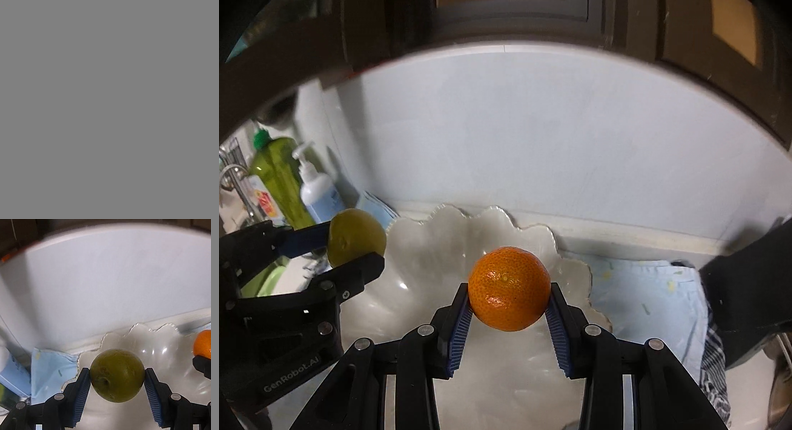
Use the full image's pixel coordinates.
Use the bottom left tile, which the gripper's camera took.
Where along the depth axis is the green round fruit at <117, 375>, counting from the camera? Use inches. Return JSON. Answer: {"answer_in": 4}
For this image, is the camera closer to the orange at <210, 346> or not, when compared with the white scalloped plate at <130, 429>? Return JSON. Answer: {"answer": true}
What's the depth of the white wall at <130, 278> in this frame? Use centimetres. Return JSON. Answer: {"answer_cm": 21}
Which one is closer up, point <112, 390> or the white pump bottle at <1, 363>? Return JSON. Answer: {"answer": "point <112, 390>"}
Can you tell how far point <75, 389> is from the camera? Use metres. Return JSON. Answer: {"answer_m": 0.08}
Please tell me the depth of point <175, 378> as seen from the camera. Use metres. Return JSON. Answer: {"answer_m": 0.22}
